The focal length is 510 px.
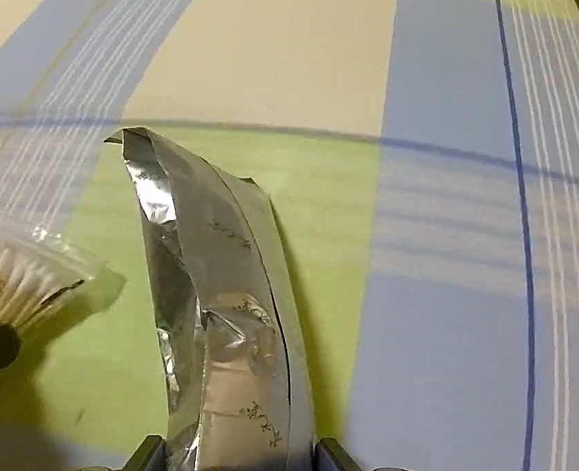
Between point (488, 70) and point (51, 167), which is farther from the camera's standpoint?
point (488, 70)

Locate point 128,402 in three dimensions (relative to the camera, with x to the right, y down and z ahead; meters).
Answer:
(-0.064, 0.065, 0.189)

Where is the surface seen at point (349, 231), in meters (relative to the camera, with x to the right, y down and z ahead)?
(0.027, -0.002, 0.231)

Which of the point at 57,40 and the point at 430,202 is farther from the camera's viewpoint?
the point at 57,40

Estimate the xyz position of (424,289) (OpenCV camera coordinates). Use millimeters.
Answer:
(58, 22, 214)

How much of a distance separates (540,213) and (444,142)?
0.203 ft

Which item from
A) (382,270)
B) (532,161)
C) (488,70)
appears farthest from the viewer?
(488,70)

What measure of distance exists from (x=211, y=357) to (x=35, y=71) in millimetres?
295

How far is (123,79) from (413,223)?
19.7 centimetres

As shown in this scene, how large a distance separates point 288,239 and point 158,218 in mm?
98

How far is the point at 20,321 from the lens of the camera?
0.188 m

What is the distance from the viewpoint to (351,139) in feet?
0.863

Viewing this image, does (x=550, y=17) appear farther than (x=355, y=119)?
Yes

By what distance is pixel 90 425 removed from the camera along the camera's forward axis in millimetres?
183

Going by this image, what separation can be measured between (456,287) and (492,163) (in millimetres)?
80

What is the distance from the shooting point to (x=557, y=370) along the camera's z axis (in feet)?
0.626

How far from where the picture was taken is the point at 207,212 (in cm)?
14.5

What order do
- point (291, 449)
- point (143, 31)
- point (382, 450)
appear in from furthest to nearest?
point (143, 31) → point (382, 450) → point (291, 449)

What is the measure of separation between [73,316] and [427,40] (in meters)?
0.268

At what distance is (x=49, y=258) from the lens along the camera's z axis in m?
0.197

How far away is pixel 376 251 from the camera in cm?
22.5

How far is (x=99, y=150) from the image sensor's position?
0.269 meters

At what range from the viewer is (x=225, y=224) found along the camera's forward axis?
146mm
